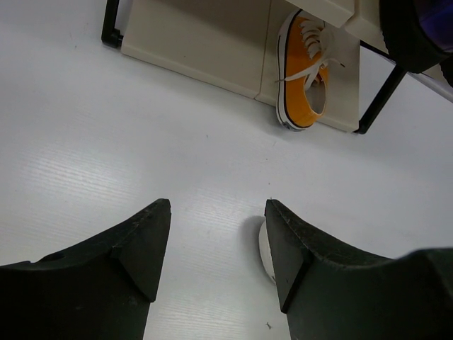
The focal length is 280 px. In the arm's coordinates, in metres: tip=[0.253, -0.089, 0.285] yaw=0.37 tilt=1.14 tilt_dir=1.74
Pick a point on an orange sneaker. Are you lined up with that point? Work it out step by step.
Orange sneaker: at (306, 44)
Going straight down, the gripper lands at: (148, 222)
Offset right in the picture ≈ 0.227 m
Offset up in the picture ≈ 0.293 m
Picture right, in the arm's axes = (cos(yaw), sin(yaw)) = (cos(0.37), sin(0.37)) = (0.932, 0.362)
Picture up, in the arm's axes = (-sin(yaw), cos(yaw)) = (-0.362, 0.932)
Move = offset right * picture right + offset up * picture up = 0.227 * (0.932, 0.362) + 0.293 * (-0.362, 0.932) = (0.105, 0.355) m
Target = tip + move = (0.253, -0.089) + (0.105, 0.355) = (0.358, 0.266) m
Distance to move = sqrt(0.105^2 + 0.355^2) = 0.370 m
Lined up (within 0.02 m)? 0.370 >= 0.02, so no
